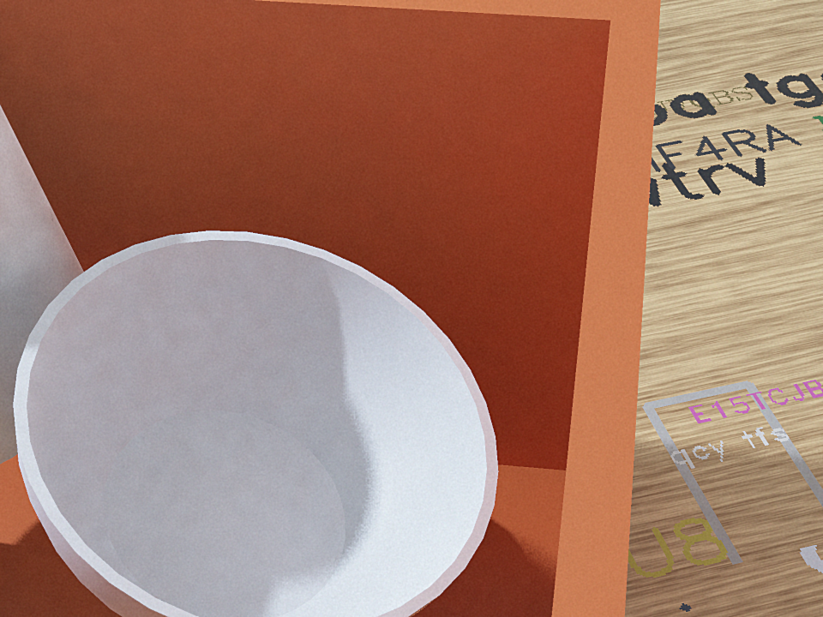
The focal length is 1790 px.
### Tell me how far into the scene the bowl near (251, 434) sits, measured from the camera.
0.480 m.

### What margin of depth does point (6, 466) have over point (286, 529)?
0.117 m.

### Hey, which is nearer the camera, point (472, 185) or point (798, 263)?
Point (472, 185).

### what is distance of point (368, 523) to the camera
0.468 m.

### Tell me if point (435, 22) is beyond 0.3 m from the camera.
Yes.

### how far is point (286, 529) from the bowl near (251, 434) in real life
0.029 m.

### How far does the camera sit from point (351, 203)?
0.520 m.

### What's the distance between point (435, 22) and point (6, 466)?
0.216 m.

